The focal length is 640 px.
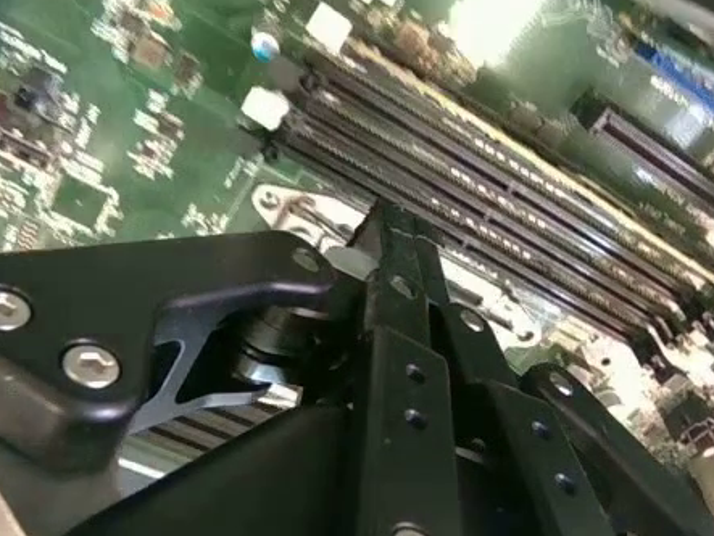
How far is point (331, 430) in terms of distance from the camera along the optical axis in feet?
0.271

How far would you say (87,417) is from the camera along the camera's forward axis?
0.065m

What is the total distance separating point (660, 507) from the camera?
9.4cm

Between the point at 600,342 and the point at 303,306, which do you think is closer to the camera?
the point at 303,306

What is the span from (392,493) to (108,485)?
3.1 cm

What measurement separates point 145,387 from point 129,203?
120mm

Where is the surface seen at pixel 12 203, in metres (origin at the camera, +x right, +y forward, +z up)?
(-0.098, 0.180, 0.018)

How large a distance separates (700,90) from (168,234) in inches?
5.74

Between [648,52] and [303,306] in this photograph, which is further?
[648,52]

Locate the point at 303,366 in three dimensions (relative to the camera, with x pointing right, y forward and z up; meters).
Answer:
(-0.009, 0.109, -0.017)

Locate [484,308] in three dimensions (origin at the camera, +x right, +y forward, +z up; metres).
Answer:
(0.039, 0.199, -0.013)

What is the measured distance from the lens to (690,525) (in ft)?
0.301

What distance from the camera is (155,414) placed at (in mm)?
94

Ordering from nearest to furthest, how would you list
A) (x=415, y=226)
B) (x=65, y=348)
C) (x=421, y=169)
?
(x=65, y=348) < (x=415, y=226) < (x=421, y=169)

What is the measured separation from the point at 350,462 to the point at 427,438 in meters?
0.011

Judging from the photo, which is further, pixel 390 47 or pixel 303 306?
pixel 390 47

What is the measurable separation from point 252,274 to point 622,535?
0.228 feet

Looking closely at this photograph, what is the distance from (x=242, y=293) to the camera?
0.314ft

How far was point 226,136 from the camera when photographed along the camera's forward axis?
6.68 inches

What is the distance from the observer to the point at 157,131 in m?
0.169

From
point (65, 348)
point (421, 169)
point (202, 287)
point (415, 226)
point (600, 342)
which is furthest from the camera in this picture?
point (600, 342)

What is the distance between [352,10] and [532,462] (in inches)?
4.48

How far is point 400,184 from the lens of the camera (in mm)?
177
